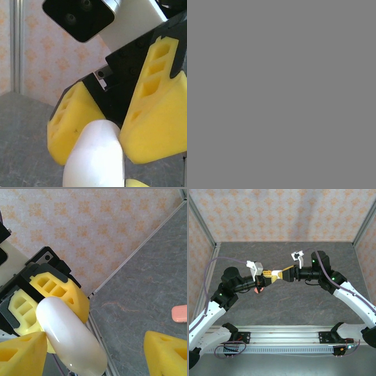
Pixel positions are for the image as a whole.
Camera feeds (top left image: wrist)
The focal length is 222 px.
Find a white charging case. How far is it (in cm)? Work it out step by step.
Location: (94, 170)
Edge pixels: (62, 184), (125, 184)
Size in the image = 125 − 62 = 63 px
Physical size ≈ 2.2 cm
Depth = focal length × physical size / size in the image = 222 × 2.2 / 63 = 7.8 cm
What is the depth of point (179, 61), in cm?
9.2
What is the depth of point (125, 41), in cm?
16.7
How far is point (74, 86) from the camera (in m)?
0.174
